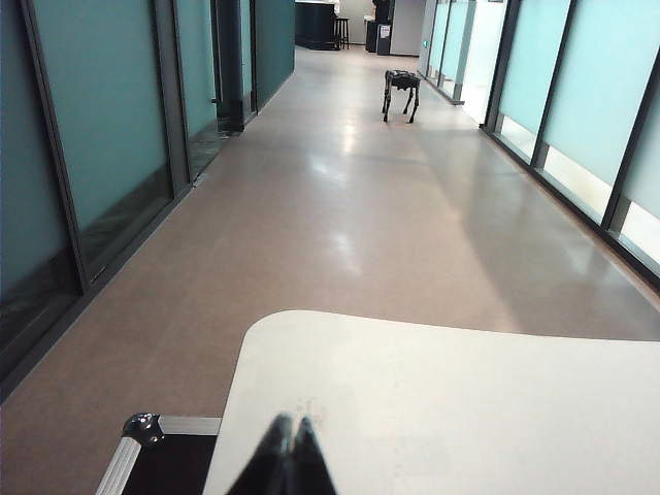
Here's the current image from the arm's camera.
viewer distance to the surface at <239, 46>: 3240 mm
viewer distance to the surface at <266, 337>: 385 mm
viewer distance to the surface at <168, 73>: 2096 mm
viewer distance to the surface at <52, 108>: 1312 mm
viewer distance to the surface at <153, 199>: 2099 mm
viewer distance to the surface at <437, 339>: 395 mm
